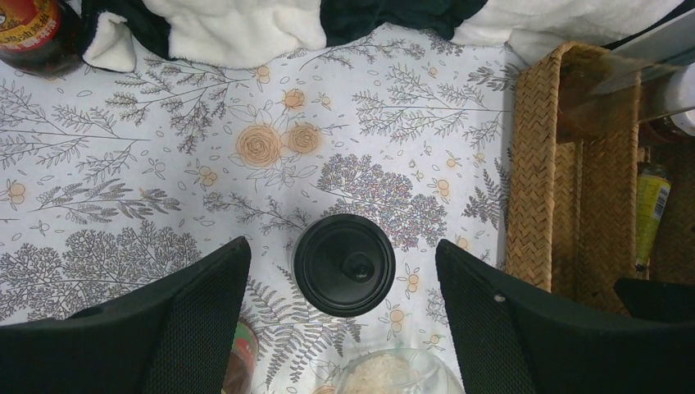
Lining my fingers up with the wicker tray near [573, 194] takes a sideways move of 23.9 centimeters right.
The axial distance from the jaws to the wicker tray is 16.1 centimeters.
